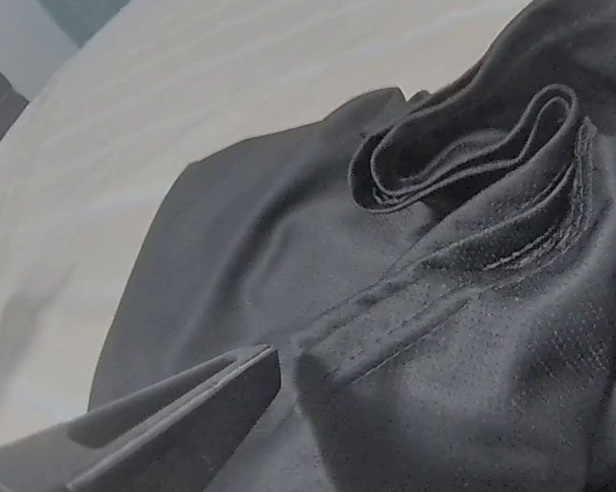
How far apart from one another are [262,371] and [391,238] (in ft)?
0.244

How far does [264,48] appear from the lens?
1.115 ft

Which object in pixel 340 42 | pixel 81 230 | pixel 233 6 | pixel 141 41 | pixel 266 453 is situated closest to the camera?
pixel 266 453

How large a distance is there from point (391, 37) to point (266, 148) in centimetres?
11.4

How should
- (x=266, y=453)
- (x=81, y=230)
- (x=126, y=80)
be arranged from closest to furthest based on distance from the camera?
1. (x=266, y=453)
2. (x=81, y=230)
3. (x=126, y=80)

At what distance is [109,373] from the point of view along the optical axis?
0.667 ft

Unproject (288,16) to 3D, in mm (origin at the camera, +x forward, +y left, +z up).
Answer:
(355, 29, 209)

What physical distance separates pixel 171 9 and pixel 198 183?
0.572m

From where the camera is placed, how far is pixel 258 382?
0.327 feet

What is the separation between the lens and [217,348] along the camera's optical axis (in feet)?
0.577

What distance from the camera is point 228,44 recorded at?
392 millimetres

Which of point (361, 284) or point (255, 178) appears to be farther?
point (255, 178)

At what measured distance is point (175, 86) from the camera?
403mm

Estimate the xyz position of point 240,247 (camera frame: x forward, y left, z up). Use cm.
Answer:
(19.4, 3.0, -0.1)

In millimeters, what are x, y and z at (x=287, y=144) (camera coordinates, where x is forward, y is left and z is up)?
(221, 12, 53)

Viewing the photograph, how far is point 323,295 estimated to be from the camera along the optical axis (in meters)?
0.160

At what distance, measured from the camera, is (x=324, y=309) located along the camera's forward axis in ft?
0.509

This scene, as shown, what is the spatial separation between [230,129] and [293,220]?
5.36 inches

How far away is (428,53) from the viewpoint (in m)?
0.217

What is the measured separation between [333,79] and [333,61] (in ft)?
0.072

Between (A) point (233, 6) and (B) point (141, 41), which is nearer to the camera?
(A) point (233, 6)

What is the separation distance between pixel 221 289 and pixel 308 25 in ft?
0.799

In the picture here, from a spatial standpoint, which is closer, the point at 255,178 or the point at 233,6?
the point at 255,178
